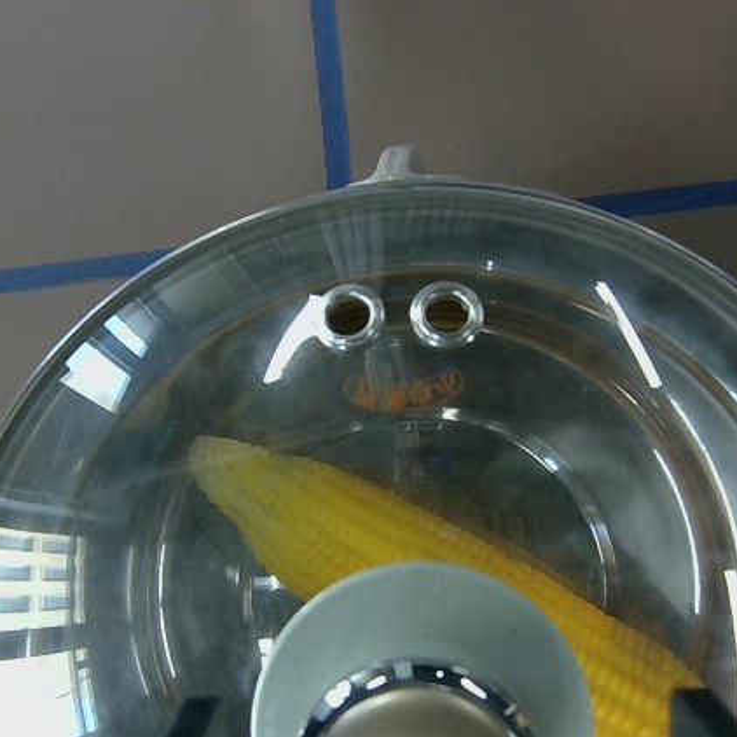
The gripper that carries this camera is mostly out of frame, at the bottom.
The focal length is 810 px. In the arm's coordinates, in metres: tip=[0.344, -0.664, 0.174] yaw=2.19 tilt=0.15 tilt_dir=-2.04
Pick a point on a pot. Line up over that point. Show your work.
Pot: pixel (510, 358)
Spot straight below the gripper: (442, 717)
Offset right in the image: about 0.024 m
Offset up in the image: about 0.081 m
Image right, in the arm's axes = (cos(yaw), sin(yaw)) = (cos(2.19), sin(2.19)) = (-0.580, 0.814)
Image up, in the arm's axes = (-sin(yaw), cos(yaw)) = (-0.814, -0.580)
Move = offset right * image right + offset up * image up = 0.024 * (-0.580, 0.814) + 0.081 * (-0.814, -0.580) = (-0.080, -0.027) m
New position = tip + move = (0.344, -0.664) + (-0.080, -0.027) = (0.264, -0.691) m
Length of the move = sqrt((-0.080)^2 + (-0.027)^2) = 0.084 m
Lined up already (within 0.02 m)? 0.084 >= 0.02, so no
